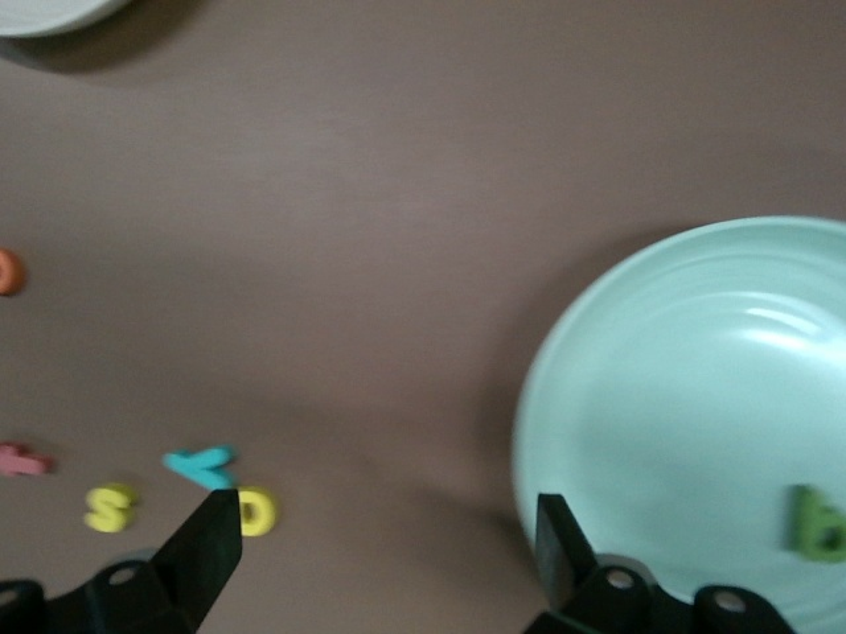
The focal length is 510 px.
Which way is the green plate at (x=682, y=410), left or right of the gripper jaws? right
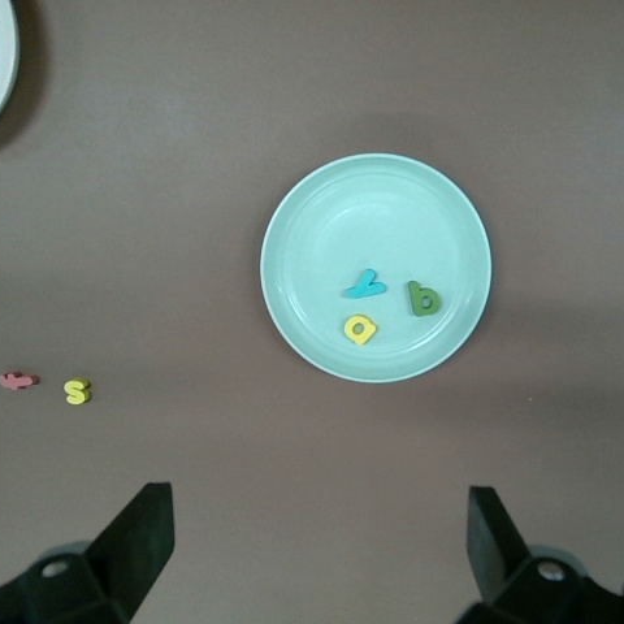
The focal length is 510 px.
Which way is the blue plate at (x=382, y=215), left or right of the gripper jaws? right
